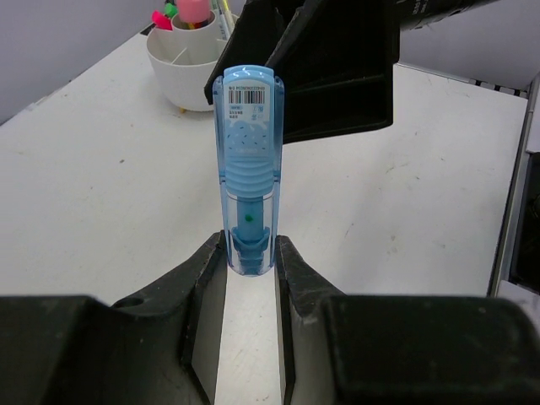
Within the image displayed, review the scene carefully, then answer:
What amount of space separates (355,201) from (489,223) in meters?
0.158

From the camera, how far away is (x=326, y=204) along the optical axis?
1.364 feet

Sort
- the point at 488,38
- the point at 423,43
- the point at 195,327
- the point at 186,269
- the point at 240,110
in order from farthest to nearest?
the point at 423,43
the point at 488,38
the point at 240,110
the point at 186,269
the point at 195,327

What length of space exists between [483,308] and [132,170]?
48.0cm

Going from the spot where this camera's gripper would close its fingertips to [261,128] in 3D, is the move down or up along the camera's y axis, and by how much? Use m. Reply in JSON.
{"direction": "up", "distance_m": 0.046}

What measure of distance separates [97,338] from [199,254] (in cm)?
7.7

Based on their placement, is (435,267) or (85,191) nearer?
(435,267)

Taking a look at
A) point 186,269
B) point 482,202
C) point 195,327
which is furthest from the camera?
point 482,202

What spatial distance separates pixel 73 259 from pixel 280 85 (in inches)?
14.51

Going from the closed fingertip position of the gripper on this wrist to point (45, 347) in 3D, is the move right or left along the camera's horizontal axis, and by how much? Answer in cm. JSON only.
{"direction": "left", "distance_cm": 1.6}

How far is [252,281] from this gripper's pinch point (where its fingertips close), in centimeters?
22.6

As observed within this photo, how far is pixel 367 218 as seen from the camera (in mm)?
401

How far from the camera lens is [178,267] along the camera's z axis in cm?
10.3

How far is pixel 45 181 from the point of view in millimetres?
458

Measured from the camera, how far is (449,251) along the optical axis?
37.3 cm

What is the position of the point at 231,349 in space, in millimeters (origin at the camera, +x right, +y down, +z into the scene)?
(-32, 142, 326)

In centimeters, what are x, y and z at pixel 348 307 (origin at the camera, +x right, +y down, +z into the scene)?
(0.9, 1.1, 3.4)

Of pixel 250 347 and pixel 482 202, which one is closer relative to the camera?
pixel 250 347

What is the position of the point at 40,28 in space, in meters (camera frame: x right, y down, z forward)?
(-0.373, -0.296, 0.546)

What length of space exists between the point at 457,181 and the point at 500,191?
0.168ft

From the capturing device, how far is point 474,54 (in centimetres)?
55.2

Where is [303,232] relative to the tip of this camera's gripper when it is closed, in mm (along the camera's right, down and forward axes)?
(53, 15, 246)

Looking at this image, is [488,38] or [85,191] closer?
[85,191]

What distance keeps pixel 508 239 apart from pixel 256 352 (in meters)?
0.310

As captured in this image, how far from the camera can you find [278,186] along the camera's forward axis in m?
0.140

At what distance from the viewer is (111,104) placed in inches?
21.42

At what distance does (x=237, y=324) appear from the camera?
1.115ft
